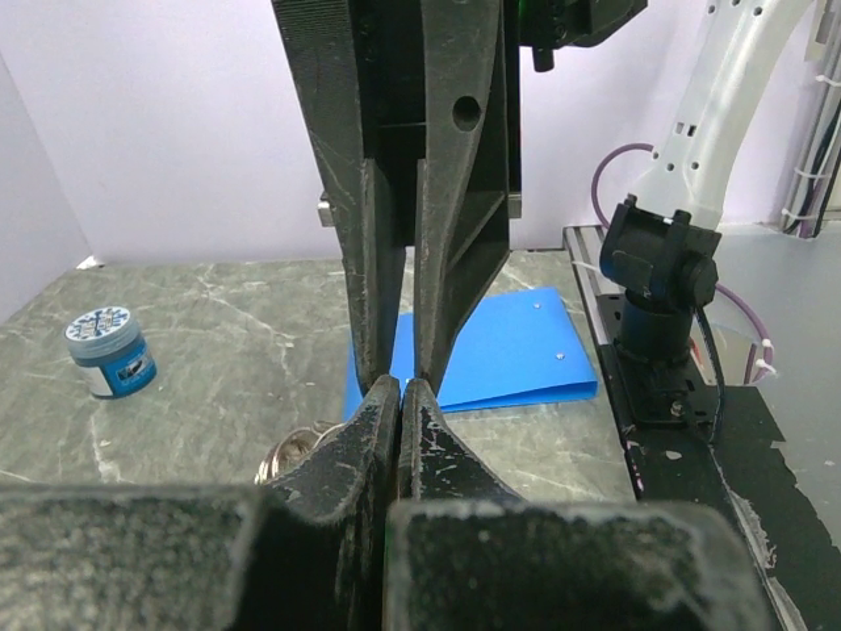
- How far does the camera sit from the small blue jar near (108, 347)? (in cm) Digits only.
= 53.1
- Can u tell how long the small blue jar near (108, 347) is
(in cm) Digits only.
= 8.7
